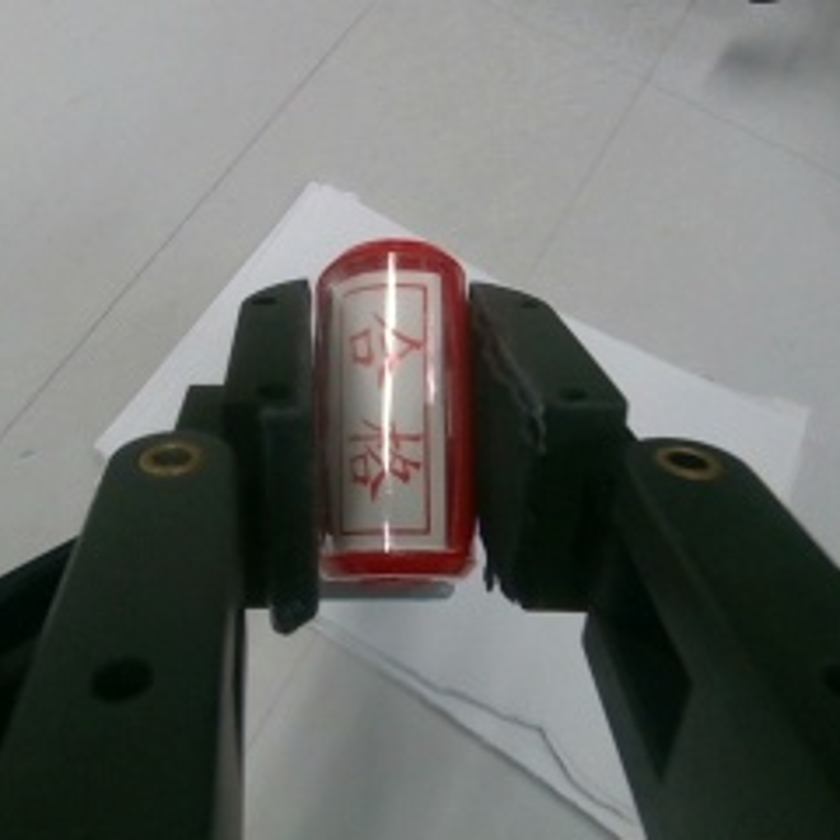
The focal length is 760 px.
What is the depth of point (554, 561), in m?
0.089
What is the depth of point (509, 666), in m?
0.174
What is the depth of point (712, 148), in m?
0.242
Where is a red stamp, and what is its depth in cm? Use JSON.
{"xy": [393, 411], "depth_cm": 10.4}
